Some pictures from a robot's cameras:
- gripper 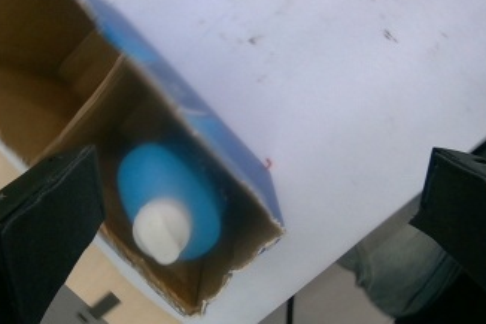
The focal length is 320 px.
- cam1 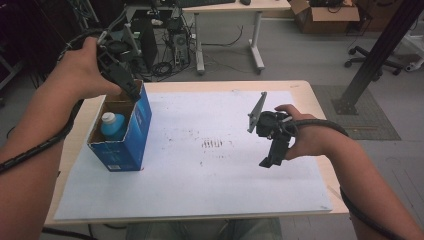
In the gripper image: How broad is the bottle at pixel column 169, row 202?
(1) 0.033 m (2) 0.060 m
(2) 0.060 m
